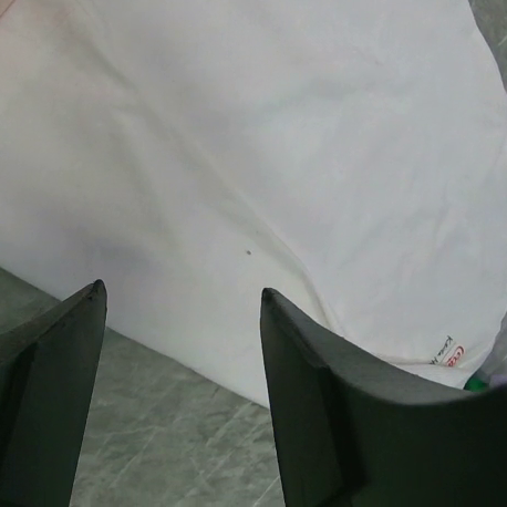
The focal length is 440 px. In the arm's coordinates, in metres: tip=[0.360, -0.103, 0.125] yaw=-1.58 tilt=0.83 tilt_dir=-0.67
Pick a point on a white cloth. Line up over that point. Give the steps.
White cloth: at (195, 142)
Going straight down, the gripper lands at: (77, 231)
Error right in the image ≈ 0.075 m
Error up in the image ≈ 0.048 m
Image right, in the arm's axes = (cos(yaw), sin(yaw)) = (cos(-1.58), sin(-1.58)) = (-0.009, -1.000)
Image up, in the arm's axes = (-sin(yaw), cos(yaw)) = (1.000, -0.009)
Move = error right · image right + error up · image up = 0.075 · (-0.009, -1.000) + 0.048 · (1.000, -0.009) = (0.047, -0.075) m
New position = tip + move = (0.360, -0.103) + (0.047, -0.075) = (0.407, -0.178) m
Length of the move = √(0.047² + (-0.075)²) = 0.089 m
Lined up to begin with (within 0.02 m)? 0.089 ≥ 0.02, so no
